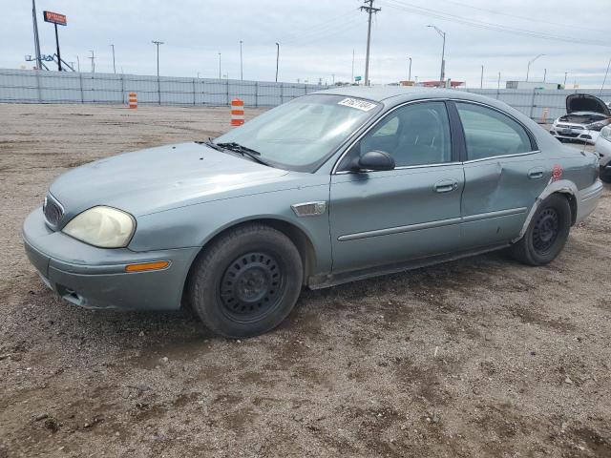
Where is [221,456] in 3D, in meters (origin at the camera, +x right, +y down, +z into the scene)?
(-0.35, 0.95, 2.16)

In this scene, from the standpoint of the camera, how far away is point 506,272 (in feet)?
15.0

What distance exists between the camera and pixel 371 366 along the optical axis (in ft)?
9.60

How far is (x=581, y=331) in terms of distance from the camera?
349cm

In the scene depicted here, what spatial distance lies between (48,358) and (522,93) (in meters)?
36.5

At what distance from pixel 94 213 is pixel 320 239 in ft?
4.36

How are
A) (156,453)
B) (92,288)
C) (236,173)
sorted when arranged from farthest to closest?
1. (236,173)
2. (92,288)
3. (156,453)

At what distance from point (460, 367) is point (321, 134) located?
1.78 metres

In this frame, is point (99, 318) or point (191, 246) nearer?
point (191, 246)

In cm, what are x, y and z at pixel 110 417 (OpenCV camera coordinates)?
(-90, 87, 238)

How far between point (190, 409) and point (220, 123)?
63.3 feet

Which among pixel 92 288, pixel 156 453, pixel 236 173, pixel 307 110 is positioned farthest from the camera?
pixel 307 110

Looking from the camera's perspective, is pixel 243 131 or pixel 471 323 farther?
pixel 243 131

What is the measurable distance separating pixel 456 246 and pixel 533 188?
0.94 meters

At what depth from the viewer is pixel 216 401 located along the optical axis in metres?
2.55

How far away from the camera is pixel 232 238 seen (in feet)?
9.65

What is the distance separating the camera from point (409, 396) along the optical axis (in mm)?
2650

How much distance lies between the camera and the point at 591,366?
3033 millimetres

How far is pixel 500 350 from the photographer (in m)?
3.17

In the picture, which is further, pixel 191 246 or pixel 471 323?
pixel 471 323

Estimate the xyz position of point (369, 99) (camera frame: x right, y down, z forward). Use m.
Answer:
(0.47, -0.95, 3.80)

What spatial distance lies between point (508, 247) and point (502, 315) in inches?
45.7

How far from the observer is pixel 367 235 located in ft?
11.2
